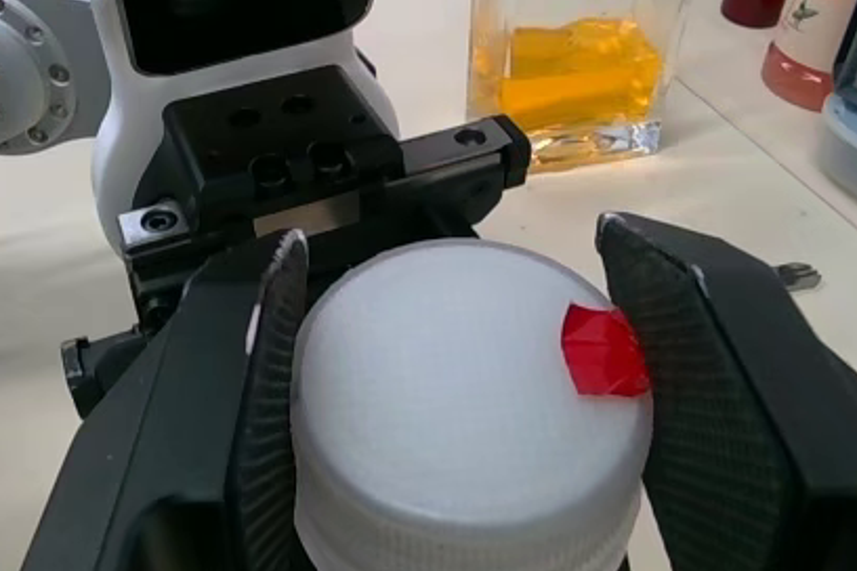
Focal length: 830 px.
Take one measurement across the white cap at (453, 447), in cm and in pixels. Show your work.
Actual size ≈ 3.5 cm
Opposite edges: (295, 447), (648, 447)
Size in the image = 648 - 295 = 353 px
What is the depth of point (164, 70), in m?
0.13
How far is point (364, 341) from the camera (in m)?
0.09
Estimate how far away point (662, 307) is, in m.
0.08
